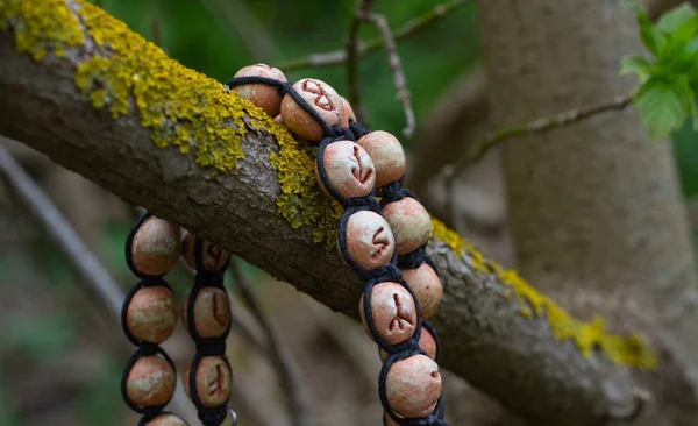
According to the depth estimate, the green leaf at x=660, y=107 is 29.5 cm from the camera.
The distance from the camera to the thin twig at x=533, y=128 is 33.1 cm.
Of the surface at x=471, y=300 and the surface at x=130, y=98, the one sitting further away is the surface at x=471, y=300.
